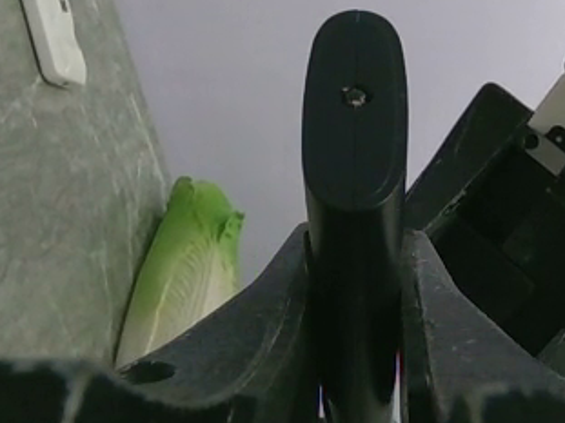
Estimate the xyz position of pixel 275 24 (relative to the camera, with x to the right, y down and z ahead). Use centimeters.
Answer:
(-0.7, -21.2, 80.4)

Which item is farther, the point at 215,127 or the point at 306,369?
the point at 215,127

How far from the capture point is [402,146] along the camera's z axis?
94 millimetres

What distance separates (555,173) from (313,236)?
0.575 feet

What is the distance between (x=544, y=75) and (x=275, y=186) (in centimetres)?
33.3

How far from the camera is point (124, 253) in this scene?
62.7 centimetres

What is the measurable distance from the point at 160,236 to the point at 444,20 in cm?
39.1

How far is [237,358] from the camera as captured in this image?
0.276ft

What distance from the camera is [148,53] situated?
82.8 centimetres

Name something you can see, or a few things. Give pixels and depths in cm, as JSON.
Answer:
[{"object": "remote", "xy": [355, 118], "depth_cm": 9.6}]

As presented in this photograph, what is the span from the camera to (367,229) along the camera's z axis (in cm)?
9.4

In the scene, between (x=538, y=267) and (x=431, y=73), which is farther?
(x=431, y=73)

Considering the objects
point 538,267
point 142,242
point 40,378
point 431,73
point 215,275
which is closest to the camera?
point 40,378

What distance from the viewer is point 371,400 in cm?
13.1

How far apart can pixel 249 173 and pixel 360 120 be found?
735 mm

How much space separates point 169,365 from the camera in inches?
3.19

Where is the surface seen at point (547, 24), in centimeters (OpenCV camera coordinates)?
(30.0, -21.2, 76.0)

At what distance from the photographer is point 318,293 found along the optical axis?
106mm
